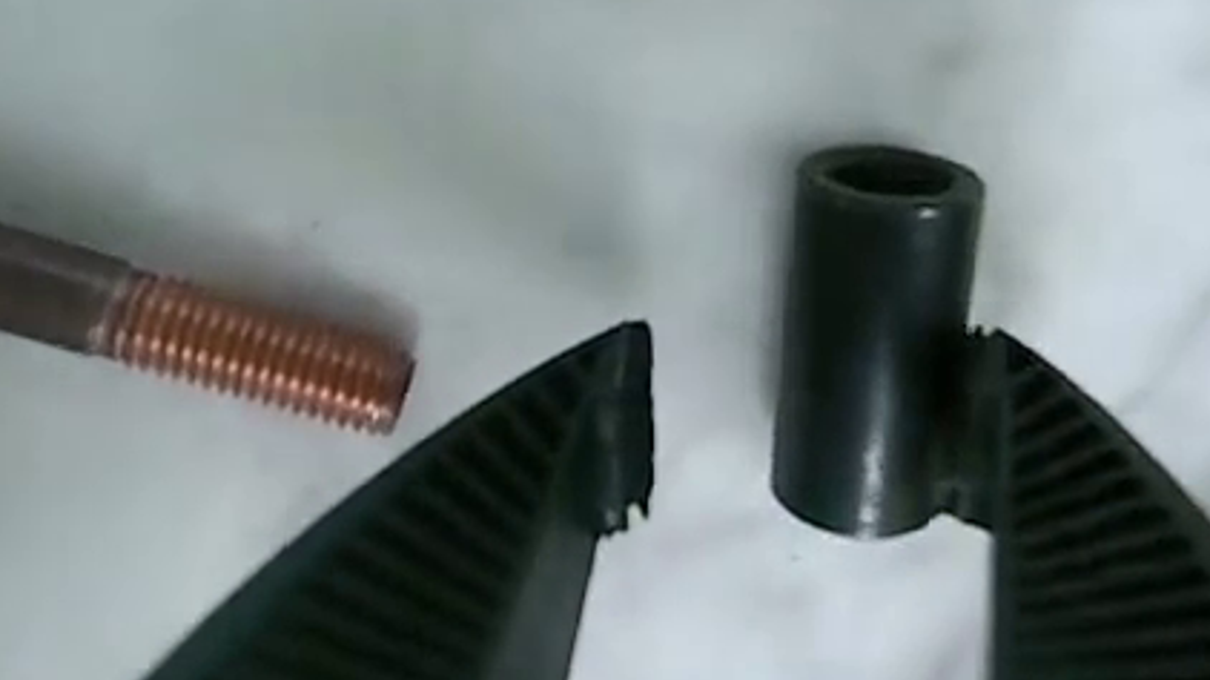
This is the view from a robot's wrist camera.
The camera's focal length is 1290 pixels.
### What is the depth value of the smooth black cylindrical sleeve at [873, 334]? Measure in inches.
4 inches

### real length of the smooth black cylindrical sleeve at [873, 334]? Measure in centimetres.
4 centimetres

